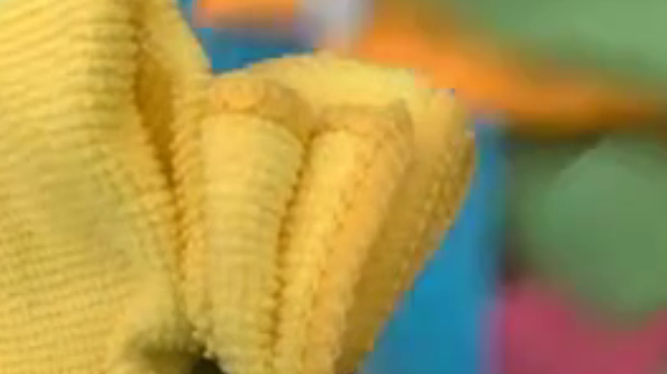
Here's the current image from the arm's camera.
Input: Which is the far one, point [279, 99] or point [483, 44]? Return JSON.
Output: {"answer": "point [483, 44]"}
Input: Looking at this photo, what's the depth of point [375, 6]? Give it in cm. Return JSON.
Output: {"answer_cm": 26.0}
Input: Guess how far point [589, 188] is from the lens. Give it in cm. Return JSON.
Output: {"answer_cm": 23.2}
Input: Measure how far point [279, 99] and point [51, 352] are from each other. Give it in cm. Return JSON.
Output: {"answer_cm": 4.3}
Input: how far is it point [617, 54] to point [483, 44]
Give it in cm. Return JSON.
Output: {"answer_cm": 3.6}
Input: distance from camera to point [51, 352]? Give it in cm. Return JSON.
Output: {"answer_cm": 10.0}
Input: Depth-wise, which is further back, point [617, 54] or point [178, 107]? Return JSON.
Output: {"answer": "point [617, 54]"}
